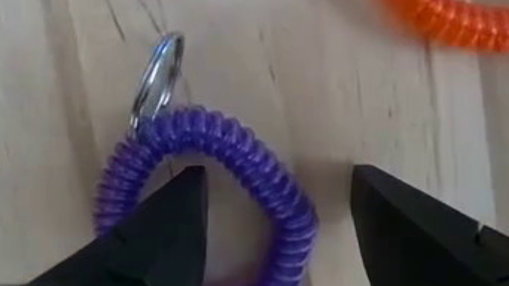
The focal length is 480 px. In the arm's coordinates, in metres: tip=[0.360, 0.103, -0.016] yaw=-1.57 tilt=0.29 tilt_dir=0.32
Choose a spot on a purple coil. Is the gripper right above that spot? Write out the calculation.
Purple coil: pixel (185, 130)
Where the gripper would land: (289, 182)
Gap right in the picture: about -0.022 m
Gap up in the picture: about 0.013 m
Picture right, in the arm's axes = (cos(yaw), sin(yaw)) = (cos(-1.57), sin(-1.57)) = (0.001, -1.000)
Picture up, in the arm's axes = (-sin(yaw), cos(yaw)) = (1.000, 0.001)
Move = gap right * picture right + gap up * picture up = -0.022 * (0.001, -1.000) + 0.013 * (1.000, 0.001) = (0.013, 0.022) m
Goal = tip + move = (0.360, 0.103) + (0.013, 0.022) = (0.373, 0.125) m
Distance to move = sqrt(0.013^2 + 0.022^2) = 0.026 m
Lined up (within 0.02 m)? 0.026 >= 0.02, so no
